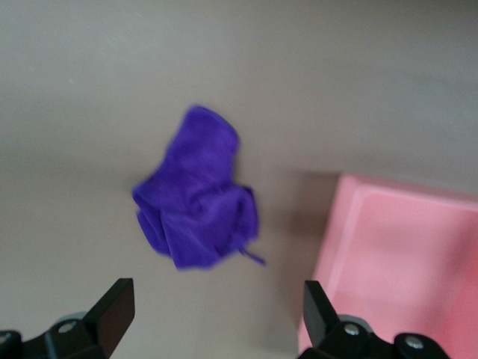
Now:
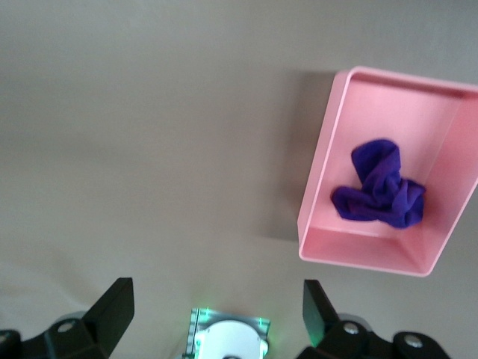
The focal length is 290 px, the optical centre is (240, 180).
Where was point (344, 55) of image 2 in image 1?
[352, 155]
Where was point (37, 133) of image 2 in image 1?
[3, 225]
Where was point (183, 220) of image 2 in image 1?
[165, 325]
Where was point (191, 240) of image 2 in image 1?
[174, 348]
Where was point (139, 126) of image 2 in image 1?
[116, 222]
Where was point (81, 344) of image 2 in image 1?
on the gripper
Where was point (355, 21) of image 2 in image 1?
[364, 119]
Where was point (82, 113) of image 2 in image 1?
[54, 206]
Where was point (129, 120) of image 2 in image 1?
[106, 215]
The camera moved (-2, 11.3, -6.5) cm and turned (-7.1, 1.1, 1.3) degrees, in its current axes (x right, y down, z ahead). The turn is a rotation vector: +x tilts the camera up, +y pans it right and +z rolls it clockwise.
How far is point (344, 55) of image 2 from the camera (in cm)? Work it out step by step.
Match in image 1: (352, 155)
Lens distortion: small
Without the rotation = (352, 155) rotated by (7.1, -1.1, -1.3) degrees = (347, 116)
Disparity in y = 116 - 55 = 61 px
Pixels from centre = 116 - 180 = -64 px
Depth = (focal length · move down - pixels from centre · move ahead) / disparity = (290 · 11.3 - (-64) · (-6.5)) / 61 = (3277 - 416) / 61 = 2861 / 61 = 46.9 cm
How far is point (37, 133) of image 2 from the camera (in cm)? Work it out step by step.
Match in image 1: (3, 225)
Lens distortion: small
Without the rotation = (3, 225) rotated by (7.1, -1.1, -1.3) degrees = (-3, 195)
Disparity in y = 195 - 133 = 62 px
Pixels from centre = 195 - 180 = 15 px
Depth = (focal length · move down - pixels from centre · move ahead) / disparity = (290 · 11.3 - 15 · (-6.5)) / 62 = (3277 - (-97.5)) / 62 = 3374.5 / 62 = 54.4 cm
